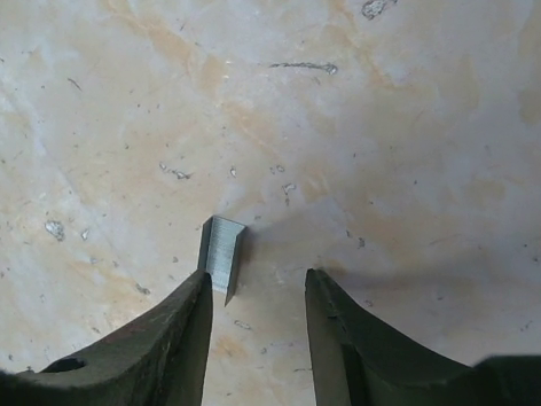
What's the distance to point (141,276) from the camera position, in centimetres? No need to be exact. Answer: About 18 centimetres
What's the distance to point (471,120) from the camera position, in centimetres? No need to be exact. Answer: About 12 centimetres
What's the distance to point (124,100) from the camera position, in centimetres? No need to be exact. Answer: About 15 centimetres
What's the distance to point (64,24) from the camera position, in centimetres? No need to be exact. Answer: About 15 centimetres
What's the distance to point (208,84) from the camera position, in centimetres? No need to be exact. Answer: About 14 centimetres
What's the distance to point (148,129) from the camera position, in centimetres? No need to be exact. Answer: About 15 centimetres
